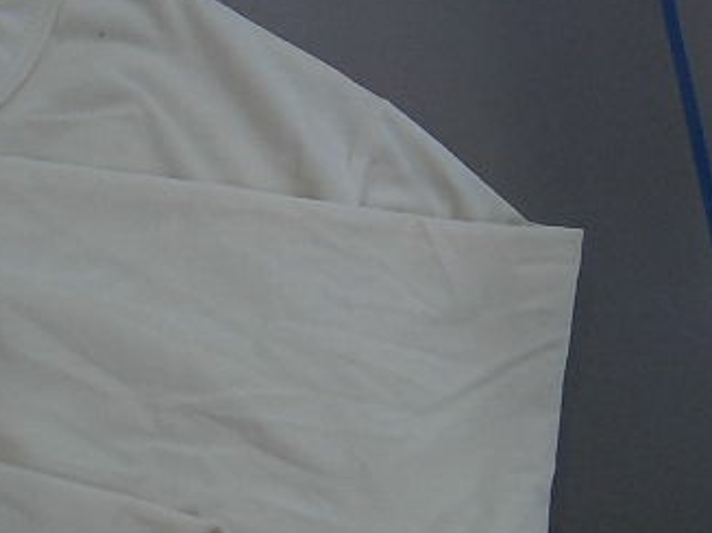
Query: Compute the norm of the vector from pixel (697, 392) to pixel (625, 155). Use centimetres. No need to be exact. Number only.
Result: 10
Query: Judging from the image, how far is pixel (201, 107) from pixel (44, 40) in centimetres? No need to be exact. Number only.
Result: 5
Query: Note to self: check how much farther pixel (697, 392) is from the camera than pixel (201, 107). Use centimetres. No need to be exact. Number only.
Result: 9
